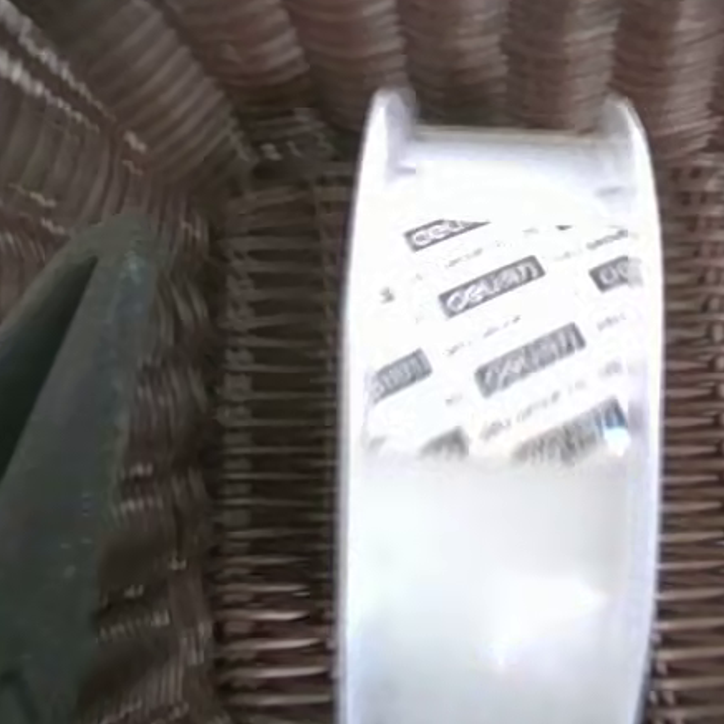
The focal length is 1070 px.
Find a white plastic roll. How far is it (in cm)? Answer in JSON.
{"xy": [499, 463], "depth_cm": 12.7}
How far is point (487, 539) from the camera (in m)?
0.13
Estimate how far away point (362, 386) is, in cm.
12.9
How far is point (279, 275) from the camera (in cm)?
24.1
